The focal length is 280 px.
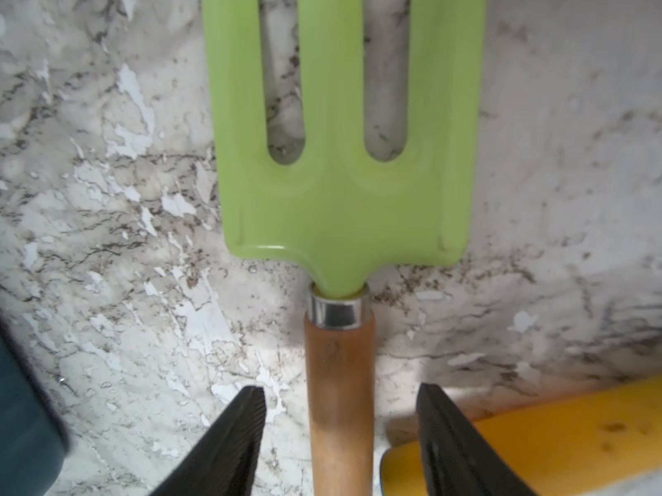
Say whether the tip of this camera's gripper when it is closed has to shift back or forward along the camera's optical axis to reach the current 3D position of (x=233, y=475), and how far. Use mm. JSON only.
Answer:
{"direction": "back", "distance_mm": 21}

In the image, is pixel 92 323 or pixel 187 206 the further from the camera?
pixel 92 323

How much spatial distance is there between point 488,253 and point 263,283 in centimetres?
7.4

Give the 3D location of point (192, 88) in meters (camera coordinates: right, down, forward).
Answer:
(-0.041, -0.044, 0.082)

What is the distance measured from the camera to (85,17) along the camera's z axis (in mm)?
82

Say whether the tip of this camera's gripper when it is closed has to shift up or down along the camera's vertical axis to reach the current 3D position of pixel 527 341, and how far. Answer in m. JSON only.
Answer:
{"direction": "up", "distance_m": 0.023}

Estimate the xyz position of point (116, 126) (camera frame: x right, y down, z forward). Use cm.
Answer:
(-7.1, -3.7, 9.2)

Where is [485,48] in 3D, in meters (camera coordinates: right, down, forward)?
(0.036, -0.044, 0.065)

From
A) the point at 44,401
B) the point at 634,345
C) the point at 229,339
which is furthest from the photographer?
the point at 44,401

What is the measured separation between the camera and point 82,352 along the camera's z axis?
5.47 inches

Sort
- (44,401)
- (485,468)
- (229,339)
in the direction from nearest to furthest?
(485,468)
(229,339)
(44,401)

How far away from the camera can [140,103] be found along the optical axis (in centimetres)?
8.7

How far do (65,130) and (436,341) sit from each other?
0.145 metres

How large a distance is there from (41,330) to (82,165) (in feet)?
0.311

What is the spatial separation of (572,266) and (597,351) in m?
0.030

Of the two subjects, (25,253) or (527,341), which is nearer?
(527,341)

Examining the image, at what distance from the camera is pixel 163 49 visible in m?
0.080

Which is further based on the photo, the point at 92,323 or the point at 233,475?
the point at 92,323

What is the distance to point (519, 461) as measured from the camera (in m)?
0.084

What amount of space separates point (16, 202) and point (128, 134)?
67 mm

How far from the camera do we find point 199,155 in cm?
8.9

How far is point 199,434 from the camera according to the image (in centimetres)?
14.3

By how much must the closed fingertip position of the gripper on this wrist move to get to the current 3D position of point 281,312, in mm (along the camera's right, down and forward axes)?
(-24, -28, 10)

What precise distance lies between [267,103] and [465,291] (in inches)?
3.12

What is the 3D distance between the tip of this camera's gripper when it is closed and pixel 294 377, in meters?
0.029

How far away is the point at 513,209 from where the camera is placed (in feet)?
0.248

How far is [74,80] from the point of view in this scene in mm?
89
